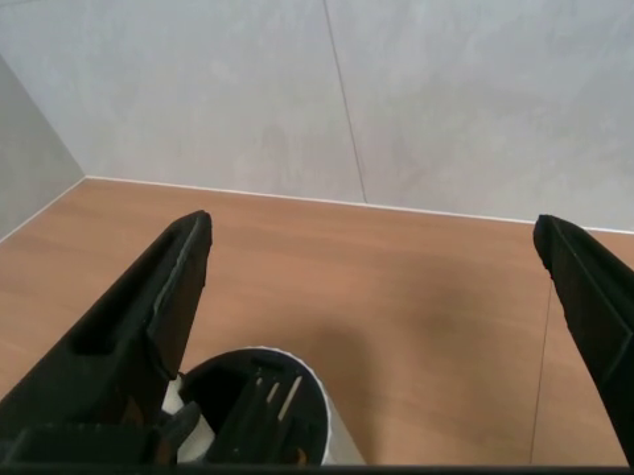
Can you tell if the spot at pixel (297, 79) is more than 40 cm away from the camera?
Yes.

closest to cam between the spot at pixel (268, 342) and the spot at pixel (147, 137)? Tell me briefly.
Should be the spot at pixel (268, 342).

in the picture how much farther away the spot at pixel (3, 156) is than the spot at pixel (321, 285)
Tell me briefly.
Depth difference is 30.0 cm.

Tell me which of the spot at pixel (274, 157) and the spot at pixel (8, 238) sits nearer to the lens. Tell me briefly.
I'd say the spot at pixel (274, 157).

dist the spot at pixel (8, 238) to the spot at pixel (274, 157)? Tell me briefly.
Estimated: 65.4 cm.

